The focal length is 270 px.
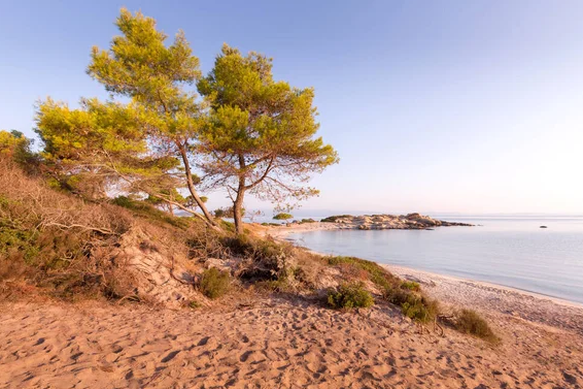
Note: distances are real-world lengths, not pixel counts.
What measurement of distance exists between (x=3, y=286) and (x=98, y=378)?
4158mm

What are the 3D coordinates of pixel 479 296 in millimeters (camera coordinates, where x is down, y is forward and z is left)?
(4375, 11695, -8067)

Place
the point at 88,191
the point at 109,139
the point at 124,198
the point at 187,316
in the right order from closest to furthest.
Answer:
the point at 187,316 < the point at 109,139 < the point at 88,191 < the point at 124,198

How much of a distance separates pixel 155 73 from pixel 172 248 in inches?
332

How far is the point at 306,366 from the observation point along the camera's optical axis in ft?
14.4

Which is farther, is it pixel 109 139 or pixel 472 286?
pixel 472 286

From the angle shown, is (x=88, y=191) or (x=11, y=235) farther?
(x=88, y=191)

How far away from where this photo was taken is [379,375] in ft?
14.5

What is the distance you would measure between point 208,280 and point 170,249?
1844mm

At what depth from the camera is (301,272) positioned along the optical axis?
8964 millimetres

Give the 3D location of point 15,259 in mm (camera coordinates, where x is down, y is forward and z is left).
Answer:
(1490, 6157, 6346)

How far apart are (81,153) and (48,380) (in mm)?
10636

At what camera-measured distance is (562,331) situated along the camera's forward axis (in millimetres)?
8294

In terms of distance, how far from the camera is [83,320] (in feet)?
17.4

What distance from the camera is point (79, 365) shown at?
12.4ft

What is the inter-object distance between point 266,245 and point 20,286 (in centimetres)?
640

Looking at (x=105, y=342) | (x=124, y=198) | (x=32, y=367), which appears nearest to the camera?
(x=32, y=367)

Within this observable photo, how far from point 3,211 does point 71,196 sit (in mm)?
5433

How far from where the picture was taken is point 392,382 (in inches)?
167

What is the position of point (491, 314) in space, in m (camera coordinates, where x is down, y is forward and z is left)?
(4.14, 9.46, -6.95)

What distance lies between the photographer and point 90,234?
7.60 metres

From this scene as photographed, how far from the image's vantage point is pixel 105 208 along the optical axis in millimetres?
9672

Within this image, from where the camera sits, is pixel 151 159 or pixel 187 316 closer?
pixel 187 316
